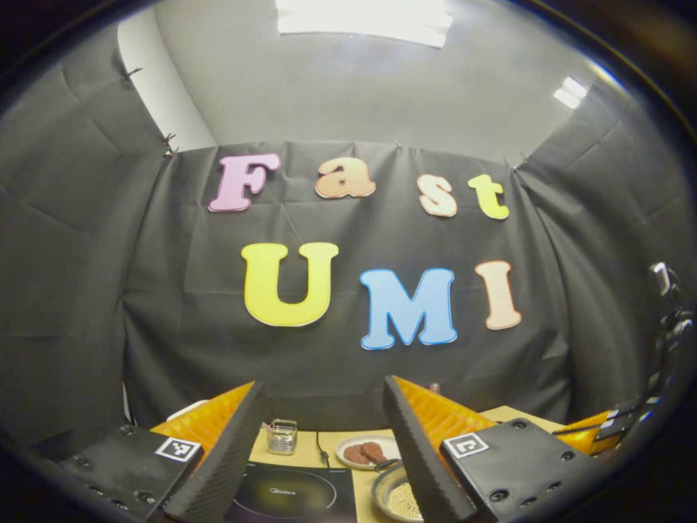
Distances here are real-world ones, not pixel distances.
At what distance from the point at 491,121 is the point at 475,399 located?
2.826 meters

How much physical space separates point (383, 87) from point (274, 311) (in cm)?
249.4

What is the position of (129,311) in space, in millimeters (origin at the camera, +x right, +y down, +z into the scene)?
(-865, 223, 705)

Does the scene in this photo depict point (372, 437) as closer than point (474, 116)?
Yes

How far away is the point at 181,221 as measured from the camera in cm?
90.4

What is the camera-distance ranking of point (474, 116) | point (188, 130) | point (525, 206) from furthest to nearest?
point (474, 116) → point (188, 130) → point (525, 206)

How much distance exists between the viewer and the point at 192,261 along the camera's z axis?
841mm

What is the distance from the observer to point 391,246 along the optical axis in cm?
96.1

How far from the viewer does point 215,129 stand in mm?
2296

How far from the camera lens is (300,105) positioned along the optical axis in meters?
2.137

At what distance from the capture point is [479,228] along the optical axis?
1.038 metres

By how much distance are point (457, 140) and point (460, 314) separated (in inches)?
97.38

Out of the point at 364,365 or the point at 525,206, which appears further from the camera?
the point at 525,206

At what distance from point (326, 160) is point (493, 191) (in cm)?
88.1

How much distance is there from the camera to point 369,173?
43.30 inches

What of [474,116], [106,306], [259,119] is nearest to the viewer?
[106,306]

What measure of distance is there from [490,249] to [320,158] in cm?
91.9

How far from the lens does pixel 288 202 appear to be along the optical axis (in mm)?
1002

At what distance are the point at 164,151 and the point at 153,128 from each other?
205 millimetres

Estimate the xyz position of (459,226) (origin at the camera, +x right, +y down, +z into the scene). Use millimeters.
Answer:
(492, -175, 1031)

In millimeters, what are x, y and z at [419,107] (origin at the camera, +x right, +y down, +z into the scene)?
(793, -1793, 2076)

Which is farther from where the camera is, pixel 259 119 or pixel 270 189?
pixel 259 119

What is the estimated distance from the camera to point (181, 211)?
36.36 inches
